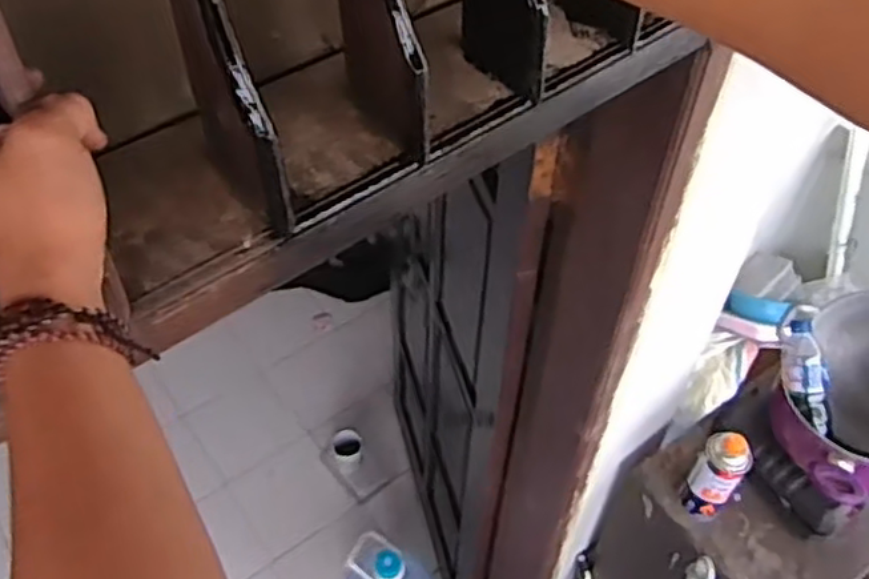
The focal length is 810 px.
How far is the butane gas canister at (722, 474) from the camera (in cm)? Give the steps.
Opposite edges: (740, 433), (693, 516)
True size ~ 14.9 cm
Size in the image = sqrt((740 - 693)**2 + (516 - 433)**2) = 95 px
Distance from the camera = focal length * true size / size in the image = 810 * 14.9 / 95 = 127.0 cm
